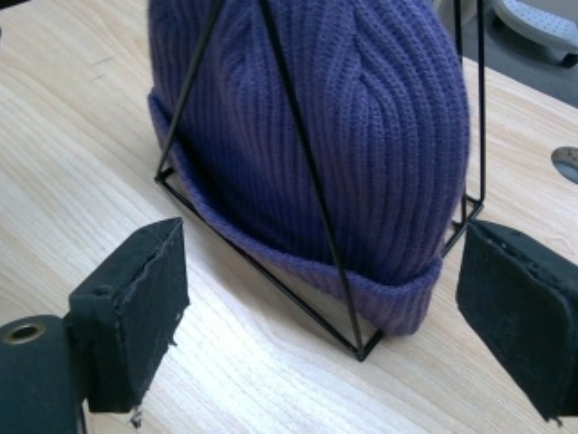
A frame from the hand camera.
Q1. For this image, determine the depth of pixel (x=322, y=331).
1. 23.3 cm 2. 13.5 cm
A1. 1

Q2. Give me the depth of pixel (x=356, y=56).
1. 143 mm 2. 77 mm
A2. 1

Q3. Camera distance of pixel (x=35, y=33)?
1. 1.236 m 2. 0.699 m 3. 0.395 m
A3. 3

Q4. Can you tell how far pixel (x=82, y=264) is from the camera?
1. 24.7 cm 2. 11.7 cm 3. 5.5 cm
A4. 1

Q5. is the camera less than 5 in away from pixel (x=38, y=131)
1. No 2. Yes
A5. 1

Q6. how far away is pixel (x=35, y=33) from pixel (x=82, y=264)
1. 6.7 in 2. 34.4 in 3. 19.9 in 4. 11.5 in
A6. 4

